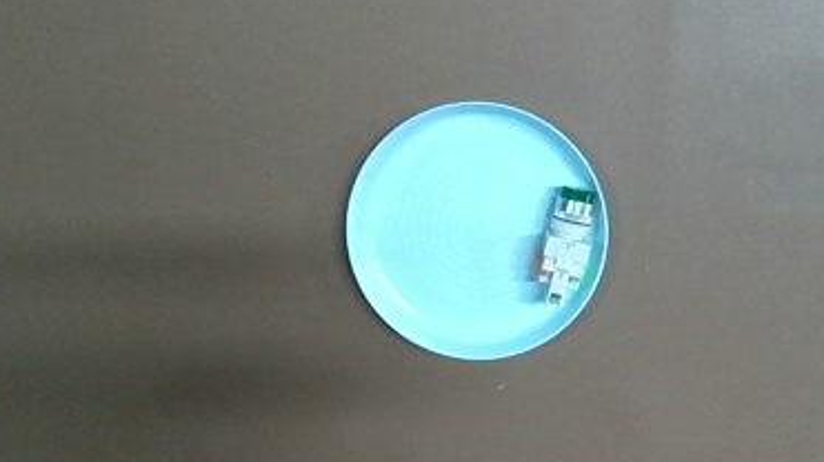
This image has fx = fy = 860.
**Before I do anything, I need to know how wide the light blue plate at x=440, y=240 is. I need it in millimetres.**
It's about 189 millimetres across.

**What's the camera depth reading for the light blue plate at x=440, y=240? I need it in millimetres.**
That's 624 millimetres.

